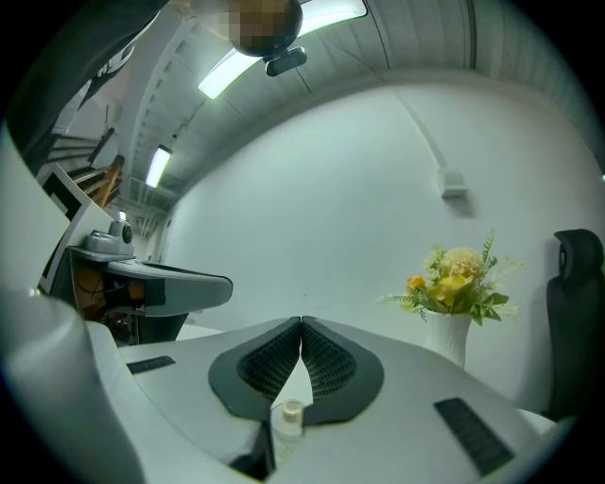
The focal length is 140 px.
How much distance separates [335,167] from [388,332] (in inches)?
26.12

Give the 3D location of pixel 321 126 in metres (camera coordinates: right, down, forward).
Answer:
(0.118, -0.719, 0.738)

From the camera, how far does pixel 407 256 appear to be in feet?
1.227

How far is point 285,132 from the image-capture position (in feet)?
2.996

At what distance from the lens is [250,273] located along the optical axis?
0.671 m

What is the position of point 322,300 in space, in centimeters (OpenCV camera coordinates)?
(6.8, 19.8, 46.3)

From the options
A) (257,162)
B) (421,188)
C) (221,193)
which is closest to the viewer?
(421,188)

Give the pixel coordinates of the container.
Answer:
(288,416)

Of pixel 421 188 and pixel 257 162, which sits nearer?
pixel 421 188

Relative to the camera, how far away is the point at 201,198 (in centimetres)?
140.0

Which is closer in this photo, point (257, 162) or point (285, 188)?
point (285, 188)

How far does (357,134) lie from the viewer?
0.590 m

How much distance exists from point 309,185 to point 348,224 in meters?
0.280

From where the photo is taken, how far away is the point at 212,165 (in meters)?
1.594

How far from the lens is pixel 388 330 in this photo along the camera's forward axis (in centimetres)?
33.6

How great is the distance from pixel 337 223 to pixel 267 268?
14.28 inches

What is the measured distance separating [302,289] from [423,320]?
1.325 ft

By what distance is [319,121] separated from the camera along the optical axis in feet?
2.515
